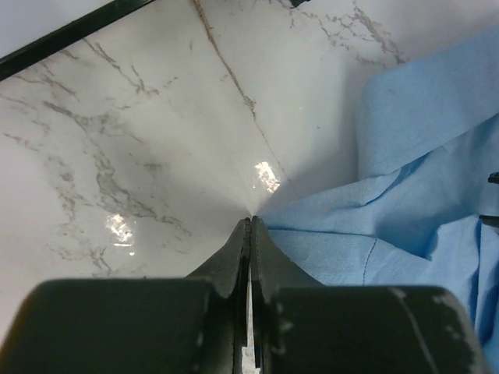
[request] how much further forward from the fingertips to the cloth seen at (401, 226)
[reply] about 1.0 centimeters
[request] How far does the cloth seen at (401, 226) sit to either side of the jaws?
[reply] right 8.3 centimeters
